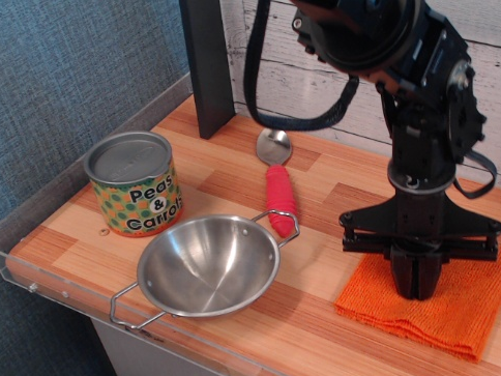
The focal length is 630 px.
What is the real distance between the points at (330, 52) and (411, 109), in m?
0.073
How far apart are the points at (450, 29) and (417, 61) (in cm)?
2.1
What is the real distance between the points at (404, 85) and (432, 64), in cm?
1.8
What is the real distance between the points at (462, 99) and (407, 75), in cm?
5.3
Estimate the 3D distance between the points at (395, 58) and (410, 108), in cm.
7.4
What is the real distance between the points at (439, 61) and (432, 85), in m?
0.011
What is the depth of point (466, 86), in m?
0.309
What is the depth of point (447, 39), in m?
0.282
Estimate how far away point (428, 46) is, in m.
0.281
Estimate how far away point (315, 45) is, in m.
0.276
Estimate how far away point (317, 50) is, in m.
0.277
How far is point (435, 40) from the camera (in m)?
0.285
